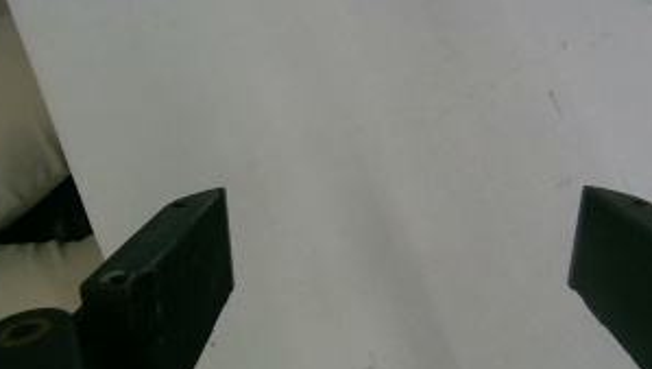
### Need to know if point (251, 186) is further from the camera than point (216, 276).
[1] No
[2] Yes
2

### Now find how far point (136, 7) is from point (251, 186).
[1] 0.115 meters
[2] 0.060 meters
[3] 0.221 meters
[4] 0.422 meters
1

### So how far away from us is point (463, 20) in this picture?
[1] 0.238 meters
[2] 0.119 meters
1

